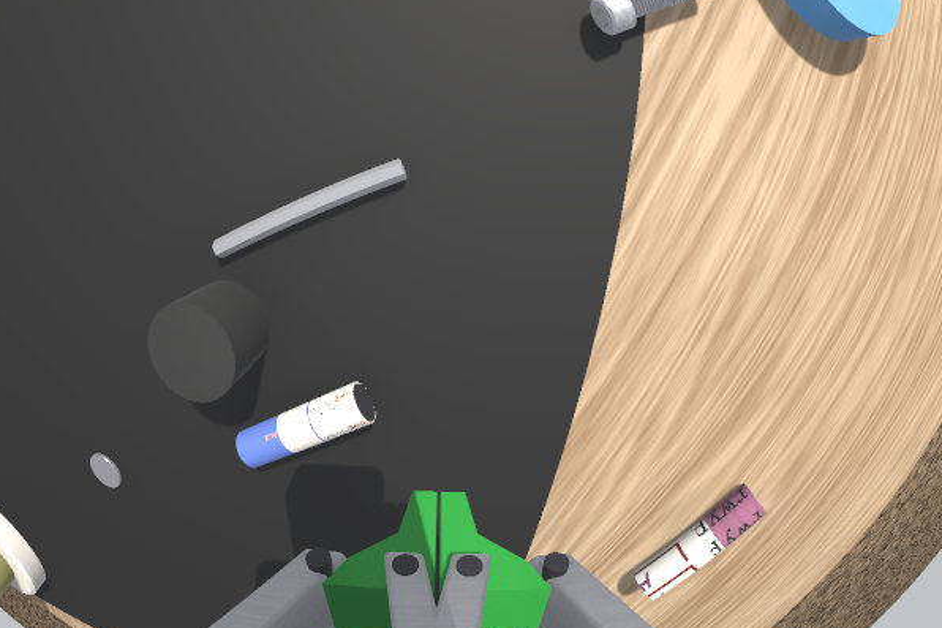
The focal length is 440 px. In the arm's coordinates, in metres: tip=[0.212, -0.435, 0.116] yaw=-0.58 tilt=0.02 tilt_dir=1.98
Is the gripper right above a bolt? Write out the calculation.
Bolt: pixel (645, 2)
Where the gripper would land: (442, 401)
Offset right in the image: about 0.056 m
Offset up in the image: about 0.129 m
Image right, in the arm's axes = (cos(yaw), sin(yaw)) = (cos(-0.58), sin(-0.58)) = (0.836, -0.548)
Image up, in the arm's axes = (-sin(yaw), cos(yaw)) = (0.548, 0.836)
Move = offset right * image right + offset up * image up = 0.056 * (0.836, -0.548) + 0.129 * (0.548, 0.836) = (0.118, 0.077) m
Target = tip + move = (0.212, -0.435) + (0.118, 0.077) = (0.330, -0.358) m
Distance to move = sqrt(0.118^2 + 0.077^2) = 0.141 m
Lined up (within 0.02 m)? 0.141 >= 0.02, so no
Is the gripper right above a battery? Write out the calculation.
Battery: pixel (307, 426)
Where the gripper would land: (442, 401)
Offset right in the image: about -0.042 m
Offset up in the image: about -0.004 m
Image right, in the arm's axes = (cos(yaw), sin(yaw)) = (cos(-0.58), sin(-0.58)) = (0.836, -0.548)
Image up, in the arm's axes = (-sin(yaw), cos(yaw)) = (0.548, 0.836)
Move = offset right * image right + offset up * image up = -0.042 * (0.836, -0.548) + (-0.004) * (0.548, 0.836) = (-0.037, 0.020) m
Target = tip + move = (0.212, -0.435) + (-0.037, 0.020) = (0.175, -0.415) m
Distance to move = sqrt((-0.037)^2 + 0.020^2) = 0.042 m
Lined up (within 0.02 m)? 0.042 >= 0.02, so no
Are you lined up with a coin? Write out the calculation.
Coin: pixel (105, 470)
Where the gripper would land: (442, 401)
Offset right in the image: about -0.161 m
Offset up in the image: about -0.048 m
Image right, in the arm's axes = (cos(yaw), sin(yaw)) = (cos(-0.58), sin(-0.58)) = (0.836, -0.548)
Image up, in the arm's axes = (-sin(yaw), cos(yaw)) = (0.548, 0.836)
Move = offset right * image right + offset up * image up = -0.161 * (0.836, -0.548) + (-0.048) * (0.548, 0.836) = (-0.161, 0.048) m
Target = tip + move = (0.212, -0.435) + (-0.161, 0.048) = (0.051, -0.387) m
Distance to move = sqrt((-0.161)^2 + 0.048^2) = 0.168 m
Lined up (within 0.02 m)? 0.168 >= 0.02, so no
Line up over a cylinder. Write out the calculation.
Cylinder: pixel (207, 339)
Where the gripper would land: (442, 401)
Offset right in the image: about -0.064 m
Offset up in the image: about 0.030 m
Image right, in the arm's axes = (cos(yaw), sin(yaw)) = (cos(-0.58), sin(-0.58)) = (0.836, -0.548)
Image up, in the arm's axes = (-sin(yaw), cos(yaw)) = (0.548, 0.836)
Move = offset right * image right + offset up * image up = -0.064 * (0.836, -0.548) + 0.030 * (0.548, 0.836) = (-0.037, 0.060) m
Target = tip + move = (0.212, -0.435) + (-0.037, 0.060) = (0.175, -0.375) m
Distance to move = sqrt((-0.037)^2 + 0.060^2) = 0.070 m
Lined up to begin with (within 0.02 m)? 0.070 >= 0.02, so no
